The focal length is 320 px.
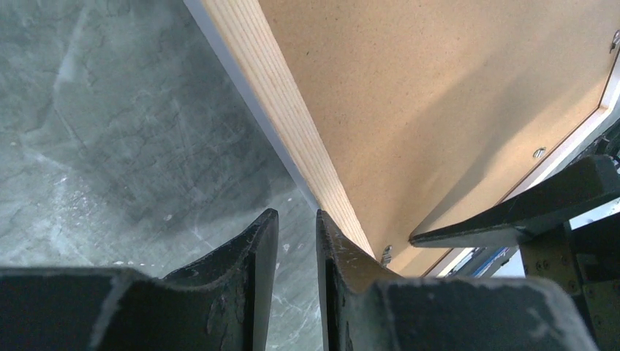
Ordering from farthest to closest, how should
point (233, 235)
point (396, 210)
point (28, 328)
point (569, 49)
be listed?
point (569, 49) → point (396, 210) → point (233, 235) → point (28, 328)

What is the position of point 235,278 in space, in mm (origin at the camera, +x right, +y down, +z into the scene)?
(-17, 23, 71)

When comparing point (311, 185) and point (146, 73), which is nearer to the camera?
point (146, 73)

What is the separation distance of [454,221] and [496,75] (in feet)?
0.410

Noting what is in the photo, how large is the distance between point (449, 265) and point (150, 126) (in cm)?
30.3

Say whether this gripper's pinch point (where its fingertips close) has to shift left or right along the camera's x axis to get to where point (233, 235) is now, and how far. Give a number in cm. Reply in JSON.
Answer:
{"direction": "left", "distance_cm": 3.1}

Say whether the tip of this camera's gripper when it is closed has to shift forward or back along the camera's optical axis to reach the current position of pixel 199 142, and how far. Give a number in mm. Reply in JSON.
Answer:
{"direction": "back", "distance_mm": 26}

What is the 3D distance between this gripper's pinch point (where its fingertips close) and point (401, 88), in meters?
0.081

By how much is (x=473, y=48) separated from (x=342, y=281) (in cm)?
16.3

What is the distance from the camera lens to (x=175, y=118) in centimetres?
11.4

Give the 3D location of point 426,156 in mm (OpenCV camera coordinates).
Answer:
(74, -13, 197)

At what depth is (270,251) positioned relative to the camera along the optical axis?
0.122 meters

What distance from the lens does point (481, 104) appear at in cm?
20.3

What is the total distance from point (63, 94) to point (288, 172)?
0.300ft

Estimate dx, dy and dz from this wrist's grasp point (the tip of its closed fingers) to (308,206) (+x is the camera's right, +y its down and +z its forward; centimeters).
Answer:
(0.5, -0.1, 2.6)

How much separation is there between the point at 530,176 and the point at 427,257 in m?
0.144

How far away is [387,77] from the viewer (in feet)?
0.487

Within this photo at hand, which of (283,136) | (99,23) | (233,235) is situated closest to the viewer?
(99,23)

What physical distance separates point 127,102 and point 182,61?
0.074 ft

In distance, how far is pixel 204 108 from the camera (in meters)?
0.118

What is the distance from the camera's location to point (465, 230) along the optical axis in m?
0.201

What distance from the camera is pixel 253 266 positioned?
8.5 cm

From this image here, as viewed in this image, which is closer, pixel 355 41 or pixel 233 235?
pixel 355 41

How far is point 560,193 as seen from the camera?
6.47 inches

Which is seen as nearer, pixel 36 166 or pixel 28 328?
pixel 28 328

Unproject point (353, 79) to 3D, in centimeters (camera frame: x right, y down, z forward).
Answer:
(1.9, -4.3, 13.9)

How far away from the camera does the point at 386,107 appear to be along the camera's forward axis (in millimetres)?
157
